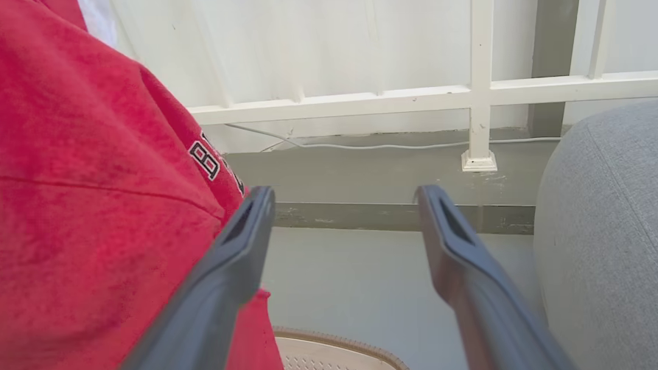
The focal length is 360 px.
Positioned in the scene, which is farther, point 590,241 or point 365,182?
point 365,182

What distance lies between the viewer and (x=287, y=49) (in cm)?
76.1

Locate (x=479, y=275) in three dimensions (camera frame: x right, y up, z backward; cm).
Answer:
(3.2, -1.9, -7.7)

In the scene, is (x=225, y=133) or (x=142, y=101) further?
(x=225, y=133)

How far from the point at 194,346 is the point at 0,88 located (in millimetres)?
147

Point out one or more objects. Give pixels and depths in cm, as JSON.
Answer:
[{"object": "basket", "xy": [363, 367], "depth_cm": 44.7}, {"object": "red garment", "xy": [31, 198], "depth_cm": 14.9}]

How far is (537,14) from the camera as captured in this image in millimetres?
780

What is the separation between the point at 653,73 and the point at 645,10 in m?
0.231

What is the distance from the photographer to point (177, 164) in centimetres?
18.3

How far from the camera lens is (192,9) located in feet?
2.549

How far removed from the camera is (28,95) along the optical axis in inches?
5.63

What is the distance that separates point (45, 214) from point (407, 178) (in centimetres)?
73.0

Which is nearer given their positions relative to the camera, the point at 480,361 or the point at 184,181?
the point at 480,361

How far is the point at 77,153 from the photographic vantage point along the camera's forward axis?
0.153 m

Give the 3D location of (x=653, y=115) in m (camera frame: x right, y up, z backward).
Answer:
(0.347, 0.074, -0.366)

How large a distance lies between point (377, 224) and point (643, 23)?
73.6 centimetres

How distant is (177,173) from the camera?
0.589ft

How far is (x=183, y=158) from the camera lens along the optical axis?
0.186 m
